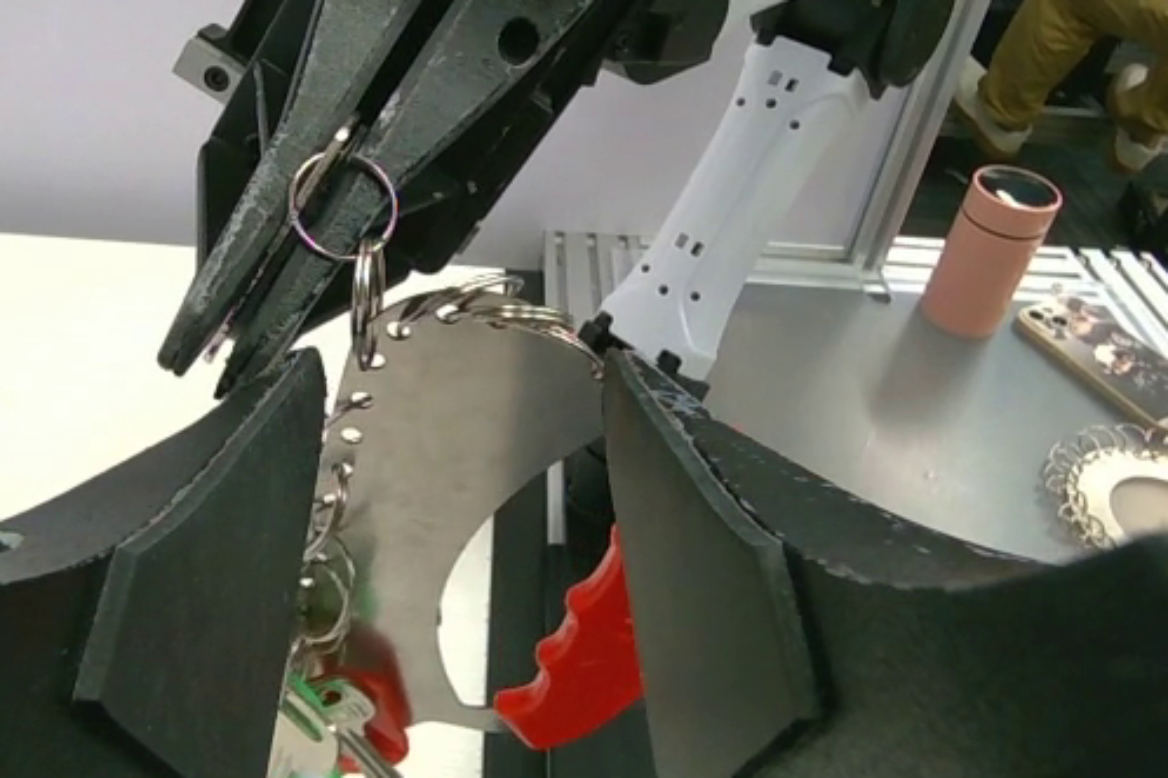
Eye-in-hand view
<question>Report the longest visible dimension of the pink tumbler @ 1011,208. Report lengths in millimetres.</question>
<answer>roughly 143 millimeters</answer>
<question>I need the actual distance from the pink tumbler @ 1011,208 to the phone @ 1072,330, not the on-screen one. Report lengths in millimetres.</question>
<answer>roughly 150 millimeters</answer>
<question>What's the range from the camera to the pink tumbler @ 1011,208? Report lengths in millimetres.</question>
<answer>roughly 704 millimeters</answer>
